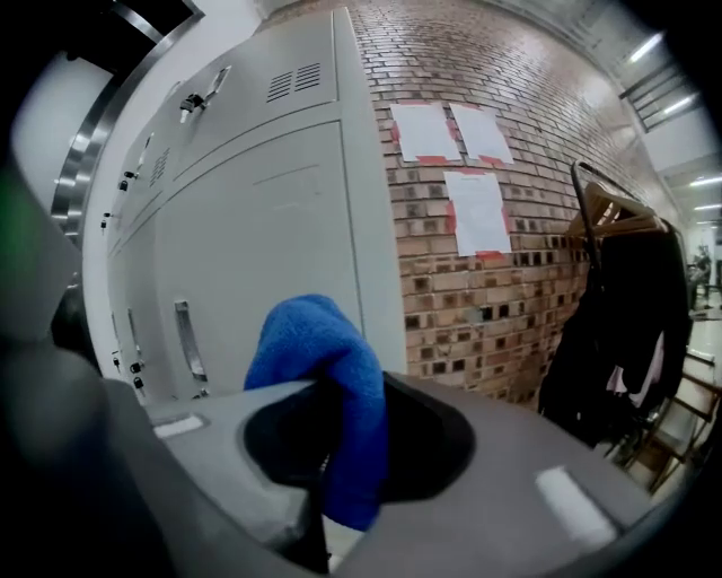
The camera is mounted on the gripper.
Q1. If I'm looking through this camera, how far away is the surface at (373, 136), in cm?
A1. 11 centimetres.

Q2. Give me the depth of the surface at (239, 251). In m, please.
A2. 0.14 metres.

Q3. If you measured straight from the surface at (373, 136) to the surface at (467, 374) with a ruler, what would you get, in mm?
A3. 719 millimetres.

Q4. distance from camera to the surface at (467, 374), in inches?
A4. 21 inches.

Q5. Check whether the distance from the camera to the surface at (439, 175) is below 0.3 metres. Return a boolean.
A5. False

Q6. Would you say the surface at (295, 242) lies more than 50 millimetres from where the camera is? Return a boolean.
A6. True

